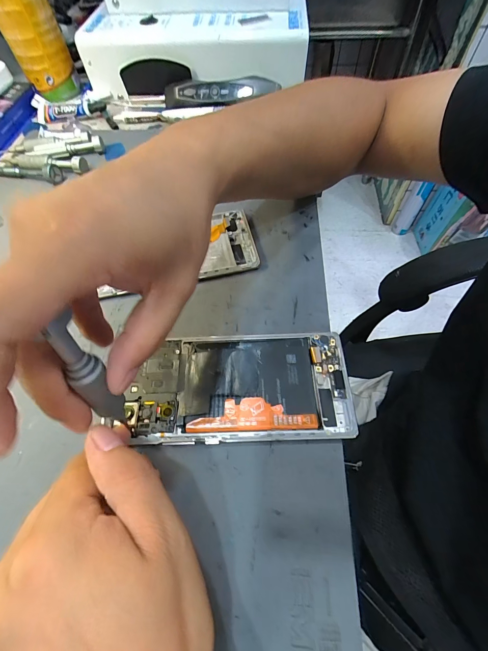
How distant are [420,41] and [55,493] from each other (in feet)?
5.158

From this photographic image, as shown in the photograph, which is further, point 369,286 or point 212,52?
point 369,286

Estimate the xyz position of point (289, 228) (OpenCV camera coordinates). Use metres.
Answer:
(0.042, -0.090, 0.276)

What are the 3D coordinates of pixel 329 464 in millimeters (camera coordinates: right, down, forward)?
(50, 82, 176)

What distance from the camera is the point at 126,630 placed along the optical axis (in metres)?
0.090

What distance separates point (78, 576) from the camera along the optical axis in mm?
92

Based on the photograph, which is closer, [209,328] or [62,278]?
[62,278]

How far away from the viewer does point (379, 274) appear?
1.281 m

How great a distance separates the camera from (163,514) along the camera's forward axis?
0.367 ft

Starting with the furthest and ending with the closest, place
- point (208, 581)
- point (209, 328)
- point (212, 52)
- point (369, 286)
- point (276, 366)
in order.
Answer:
point (369, 286) > point (212, 52) > point (209, 328) > point (276, 366) > point (208, 581)

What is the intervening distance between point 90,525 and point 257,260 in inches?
7.98

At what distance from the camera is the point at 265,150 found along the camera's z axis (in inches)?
6.67

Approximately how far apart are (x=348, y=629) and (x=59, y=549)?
0.138 meters

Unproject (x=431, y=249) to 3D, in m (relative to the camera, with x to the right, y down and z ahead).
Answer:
(0.791, -0.321, 1.259)

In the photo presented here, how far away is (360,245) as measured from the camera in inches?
53.61

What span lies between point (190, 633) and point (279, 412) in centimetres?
10.6

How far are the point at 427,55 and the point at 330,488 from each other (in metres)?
1.483

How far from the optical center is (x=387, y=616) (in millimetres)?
297

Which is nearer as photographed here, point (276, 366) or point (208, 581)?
point (208, 581)

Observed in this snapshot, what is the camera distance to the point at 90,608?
89mm

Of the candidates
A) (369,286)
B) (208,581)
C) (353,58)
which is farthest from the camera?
(353,58)

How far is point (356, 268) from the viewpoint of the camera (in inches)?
50.95

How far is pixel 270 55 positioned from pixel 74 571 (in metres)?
0.497
